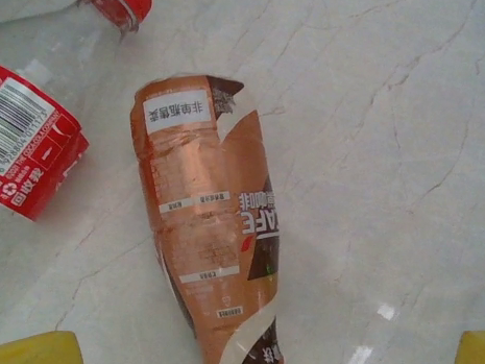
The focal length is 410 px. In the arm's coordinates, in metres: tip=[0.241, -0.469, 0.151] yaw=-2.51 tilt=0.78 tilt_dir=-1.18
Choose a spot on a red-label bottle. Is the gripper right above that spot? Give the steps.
Red-label bottle: at (0, 145)
Going straight down, the gripper lands at: (222, 341)
Offset right in the picture ≈ -0.088 m
Offset up in the picture ≈ 0.072 m
Picture right, in the arm's axes = (cos(yaw), sin(yaw)) = (cos(-2.51), sin(-2.51)) = (-0.807, -0.590)
Picture up, in the arm's axes = (-sin(yaw), cos(yaw)) = (0.590, -0.807)
Move = offset right · picture right + offset up · picture up = -0.088 · (-0.807, -0.590) + 0.072 · (0.590, -0.807) = (0.113, -0.006) m
New position = tip + move = (0.241, -0.469) + (0.113, -0.006) = (0.354, -0.475) m
Distance to move = √(0.113² + (-0.006)²) = 0.113 m
Lined up (within 0.02 m)? 0.113 ≥ 0.02, so no
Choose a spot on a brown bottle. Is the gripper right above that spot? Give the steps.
Brown bottle: at (214, 270)
Going straight down, the gripper lands at: (222, 341)
Offset right in the picture ≈ -0.005 m
Offset up in the picture ≈ 0.029 m
Picture right, in the arm's axes = (cos(yaw), sin(yaw)) = (cos(-2.51), sin(-2.51)) = (-0.807, -0.590)
Picture up, in the arm's axes = (-sin(yaw), cos(yaw)) = (0.590, -0.807)
Move = offset right · picture right + offset up · picture up = -0.005 · (-0.807, -0.590) + 0.029 · (0.590, -0.807) = (0.021, -0.020) m
New position = tip + move = (0.241, -0.469) + (0.021, -0.020) = (0.262, -0.489) m
Distance to move = √(0.021² + (-0.020)²) = 0.029 m
Lined up (within 0.02 m)? 0.029 ≥ 0.02, so no
